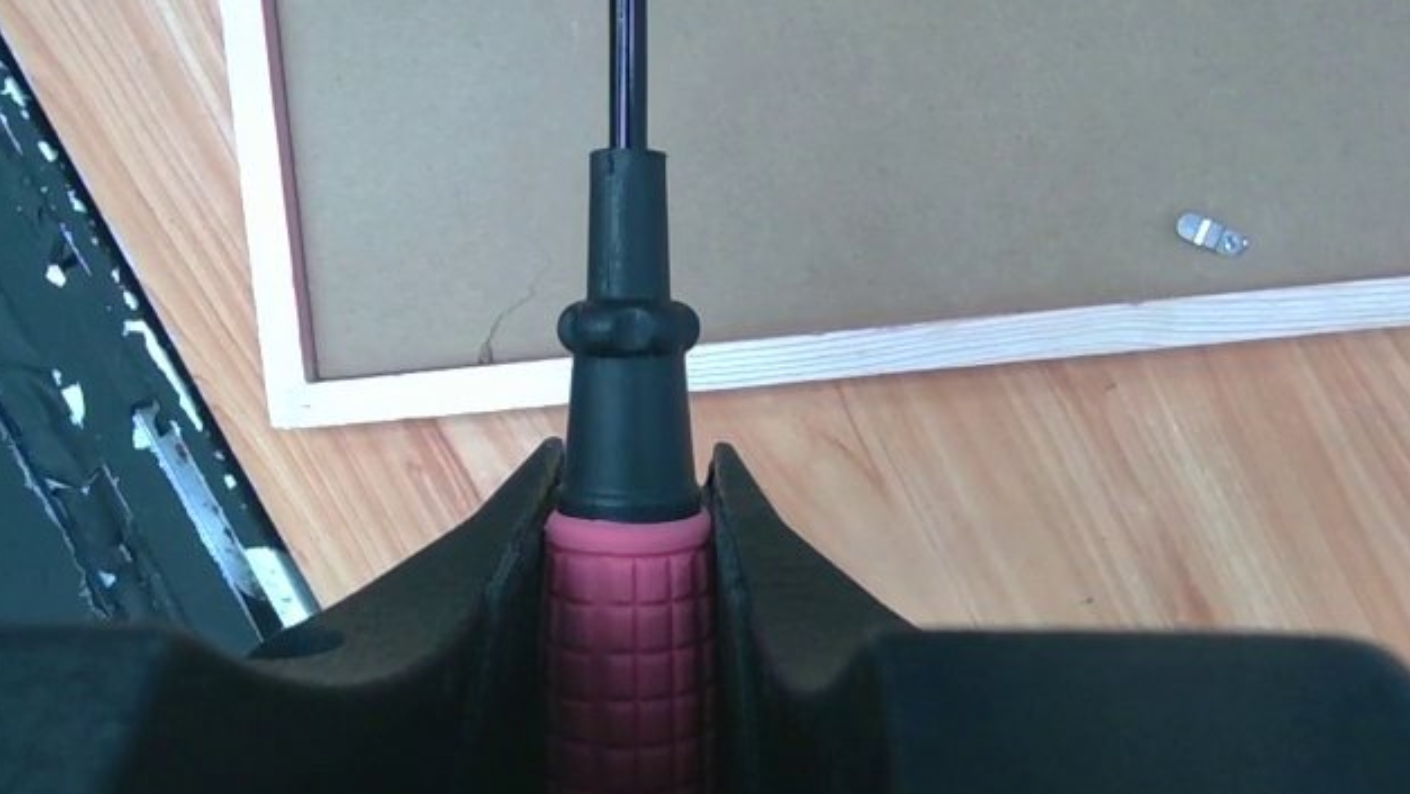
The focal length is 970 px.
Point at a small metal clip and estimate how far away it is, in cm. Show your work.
Location: (1201, 230)
Edges: (1180, 222), (1246, 249)
Size in pixels = sqrt((1246 - 1180)^2 + (249 - 222)^2) = 71 px
Real size ≈ 2.2 cm
Distance from the camera = focal length * real size / size in pixels = 970 * 2.2 / 71 = 30.1 cm
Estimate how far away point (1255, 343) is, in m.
0.30
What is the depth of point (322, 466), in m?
0.33
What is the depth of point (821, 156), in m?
0.30
